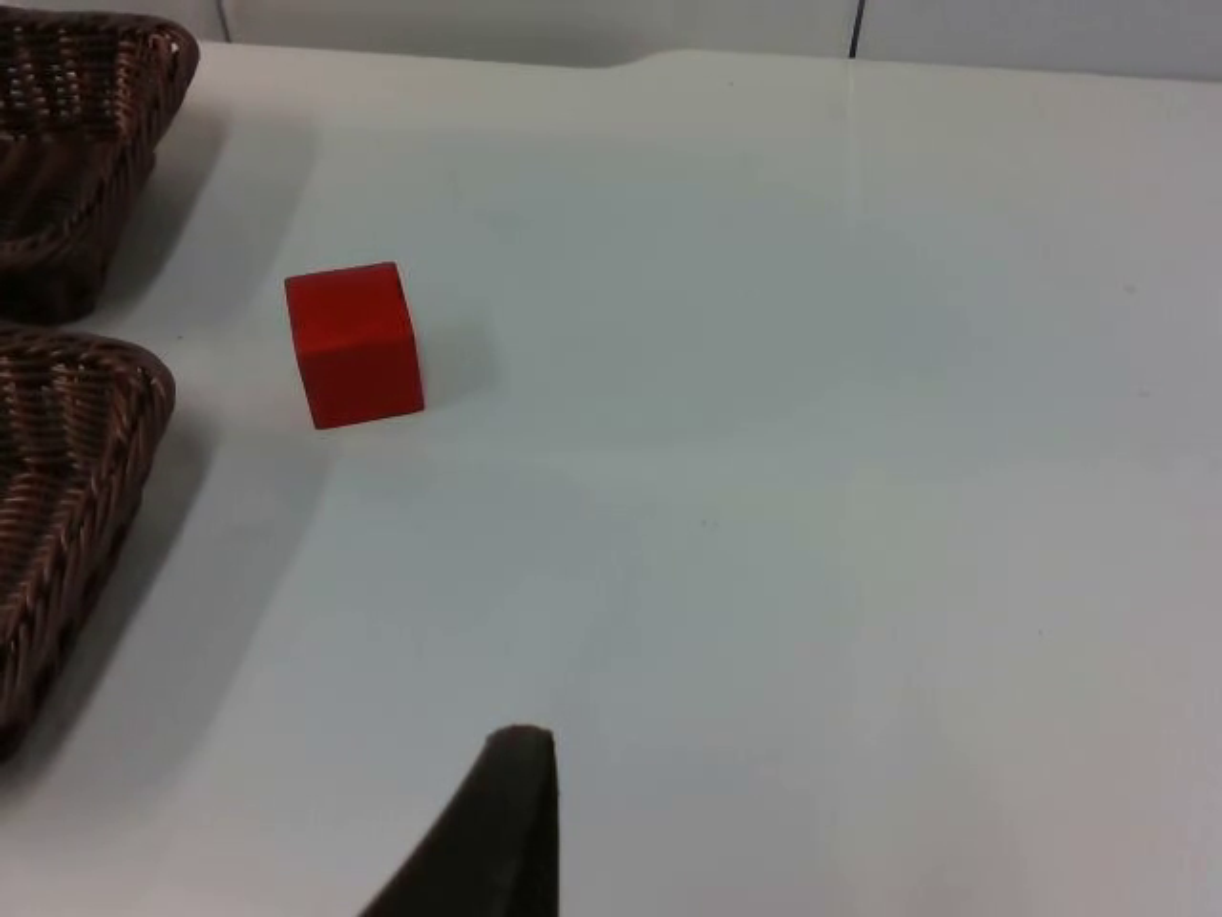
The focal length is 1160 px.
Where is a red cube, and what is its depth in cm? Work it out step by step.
Location: (354, 339)
Edges: (342, 270), (367, 419)
Size in the image = √((367 - 342)² + (419 - 270)²) = 151 px
True size ≈ 6.6 cm
Distance from the camera = focal length × true size / size in the image = 1160 × 6.6 / 151 = 50.7 cm
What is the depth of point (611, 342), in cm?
55.4
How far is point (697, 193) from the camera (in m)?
0.631
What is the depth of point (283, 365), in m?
0.541
